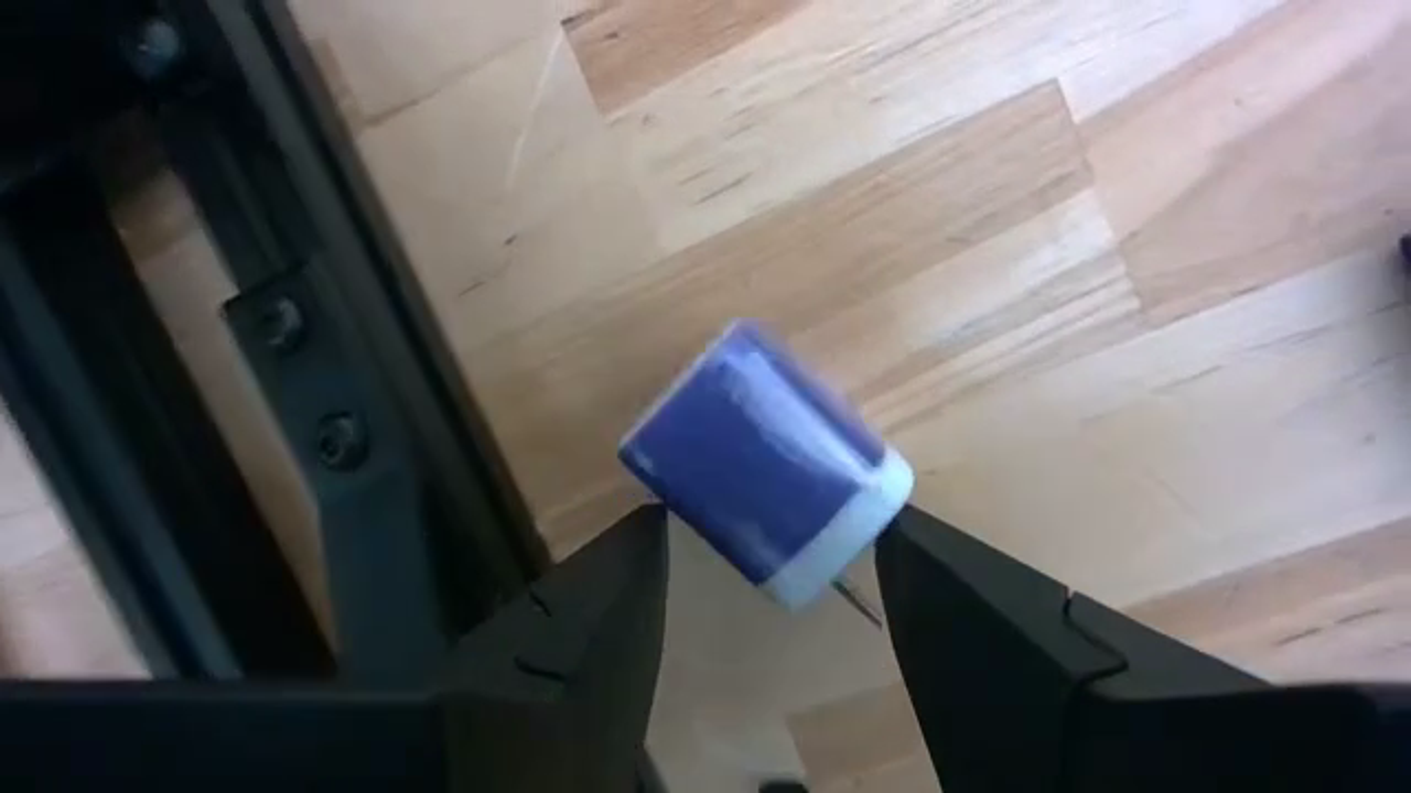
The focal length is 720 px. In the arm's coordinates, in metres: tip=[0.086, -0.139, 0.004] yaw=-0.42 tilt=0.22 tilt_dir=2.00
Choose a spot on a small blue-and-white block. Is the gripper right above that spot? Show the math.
Small blue-and-white block: pixel (761, 461)
Spot straight below the gripper: (777, 529)
Error right in the image ≈ -0.001 m
Error up in the image ≈ 0.016 m
Image right, in the arm's axes = (cos(yaw), sin(yaw)) = (cos(-0.42), sin(-0.42)) = (0.913, -0.408)
Image up, in the arm's axes = (-sin(yaw), cos(yaw)) = (0.408, 0.913)
Move = error right · image right + error up · image up = -0.001 · (0.913, -0.408) + 0.016 · (0.408, 0.913) = (0.006, 0.015) m
Goal = tip + move = (0.086, -0.139) + (0.006, 0.015) = (0.092, -0.124) m
Distance to move = √(0.006² + 0.015²) = 0.016 m
Lined up (within 0.02 m)? 0.016 < 0.02, so yes
